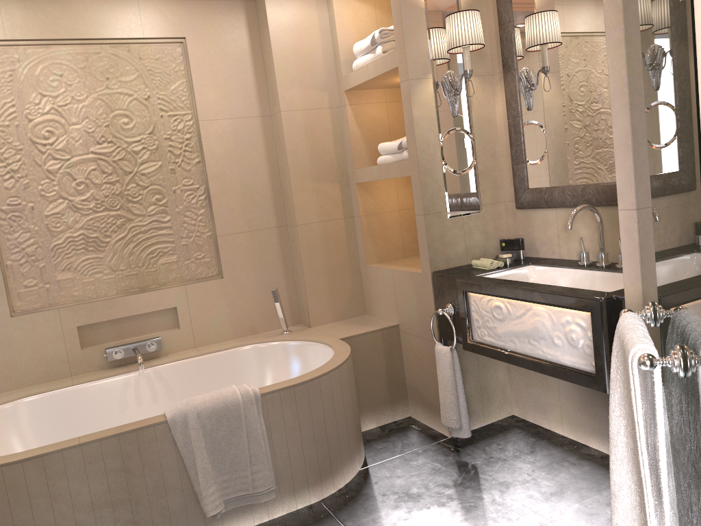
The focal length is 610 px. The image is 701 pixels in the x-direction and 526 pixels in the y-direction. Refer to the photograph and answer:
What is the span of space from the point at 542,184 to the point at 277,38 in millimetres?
1641

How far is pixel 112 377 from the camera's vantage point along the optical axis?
3.07m

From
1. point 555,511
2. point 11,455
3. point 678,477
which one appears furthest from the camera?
point 555,511

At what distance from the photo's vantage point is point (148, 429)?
7.47 feet

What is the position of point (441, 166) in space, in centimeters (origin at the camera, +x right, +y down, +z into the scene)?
(45, -47, 296)

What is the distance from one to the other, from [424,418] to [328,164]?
4.99 ft

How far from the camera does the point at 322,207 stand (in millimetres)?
3518

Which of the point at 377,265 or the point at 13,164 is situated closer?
the point at 13,164

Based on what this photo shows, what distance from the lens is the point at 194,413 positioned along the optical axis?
2312 millimetres

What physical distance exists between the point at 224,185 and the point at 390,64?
114 cm

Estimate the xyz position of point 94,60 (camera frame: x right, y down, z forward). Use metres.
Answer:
(-1.31, -1.04, 3.11)

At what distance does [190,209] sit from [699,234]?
252cm

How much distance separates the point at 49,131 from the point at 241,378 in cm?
160

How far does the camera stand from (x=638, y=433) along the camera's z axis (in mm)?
1170

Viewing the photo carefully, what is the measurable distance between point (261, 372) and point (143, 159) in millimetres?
1308

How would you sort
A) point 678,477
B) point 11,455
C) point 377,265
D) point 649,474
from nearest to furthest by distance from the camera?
point 649,474, point 678,477, point 11,455, point 377,265

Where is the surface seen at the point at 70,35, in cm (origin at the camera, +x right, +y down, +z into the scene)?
(-140, -113, 303)

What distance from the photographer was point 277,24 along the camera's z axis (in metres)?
3.34

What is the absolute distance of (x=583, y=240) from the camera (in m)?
2.72

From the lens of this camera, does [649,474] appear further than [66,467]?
No

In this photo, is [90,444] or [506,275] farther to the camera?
[506,275]

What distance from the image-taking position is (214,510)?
225 centimetres

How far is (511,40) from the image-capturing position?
286 centimetres
